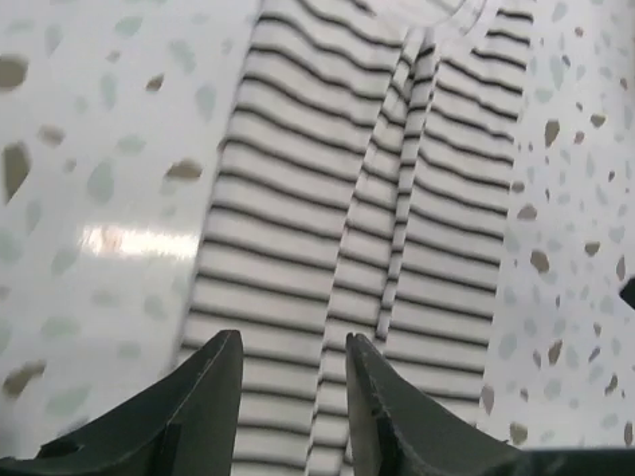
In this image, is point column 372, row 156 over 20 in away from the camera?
No
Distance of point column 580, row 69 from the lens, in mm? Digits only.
426
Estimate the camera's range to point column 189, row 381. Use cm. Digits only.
10.2
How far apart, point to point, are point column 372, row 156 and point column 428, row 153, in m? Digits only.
0.045
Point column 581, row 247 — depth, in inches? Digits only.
16.2
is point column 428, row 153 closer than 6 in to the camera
No
